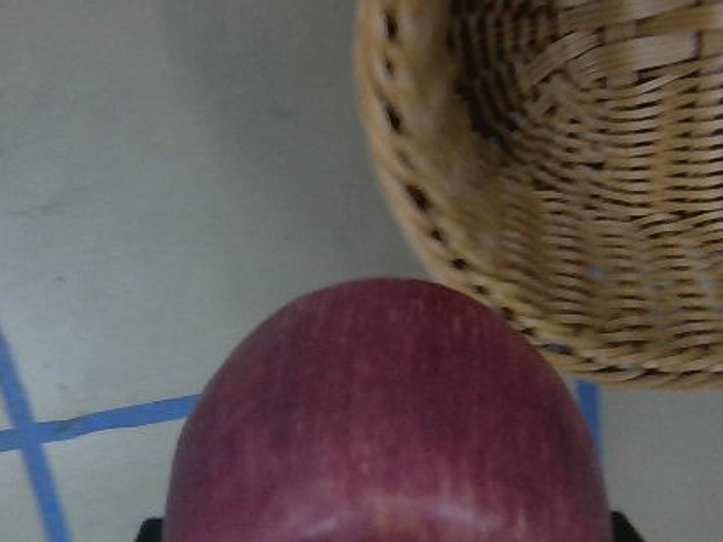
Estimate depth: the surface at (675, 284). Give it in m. about 0.299 metres
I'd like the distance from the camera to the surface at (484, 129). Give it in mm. about 304 millimetres
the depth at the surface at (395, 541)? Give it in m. about 0.102 metres
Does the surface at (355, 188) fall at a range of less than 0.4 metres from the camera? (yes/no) yes
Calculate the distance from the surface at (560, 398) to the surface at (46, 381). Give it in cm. about 25.3 centimetres
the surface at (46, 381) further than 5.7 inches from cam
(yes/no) yes
